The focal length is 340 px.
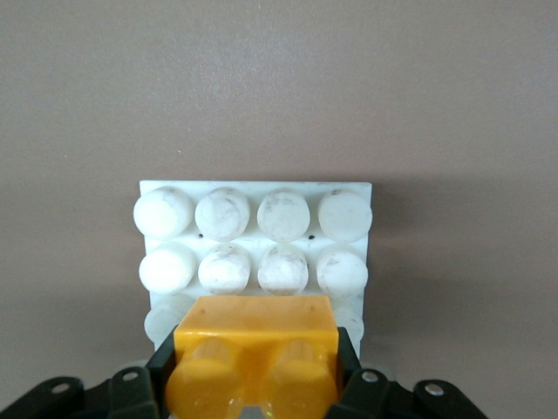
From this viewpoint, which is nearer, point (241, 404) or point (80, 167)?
point (241, 404)

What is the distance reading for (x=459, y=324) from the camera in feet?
0.696

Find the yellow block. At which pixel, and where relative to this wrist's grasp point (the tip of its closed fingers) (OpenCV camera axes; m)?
[256, 353], offset (0.001, -0.010, -0.039)

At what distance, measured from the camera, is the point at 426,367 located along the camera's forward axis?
219 millimetres

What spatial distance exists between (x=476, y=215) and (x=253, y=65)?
0.152m

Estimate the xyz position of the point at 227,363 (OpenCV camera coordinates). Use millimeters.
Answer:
(-19, 51, 115)

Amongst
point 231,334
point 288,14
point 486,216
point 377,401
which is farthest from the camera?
point 486,216

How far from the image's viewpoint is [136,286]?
210mm

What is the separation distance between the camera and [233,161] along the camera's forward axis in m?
0.191

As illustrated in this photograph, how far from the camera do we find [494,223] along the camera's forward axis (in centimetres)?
19.7

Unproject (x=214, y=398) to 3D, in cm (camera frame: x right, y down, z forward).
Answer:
(-2.2, 6.1, 11.1)

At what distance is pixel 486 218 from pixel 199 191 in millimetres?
166

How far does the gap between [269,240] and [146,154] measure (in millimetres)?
85

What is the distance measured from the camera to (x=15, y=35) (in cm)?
17.6

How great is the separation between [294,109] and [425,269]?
123 mm

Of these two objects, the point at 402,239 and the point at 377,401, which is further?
the point at 402,239

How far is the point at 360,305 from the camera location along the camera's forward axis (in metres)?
0.203

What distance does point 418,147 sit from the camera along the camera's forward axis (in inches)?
7.38
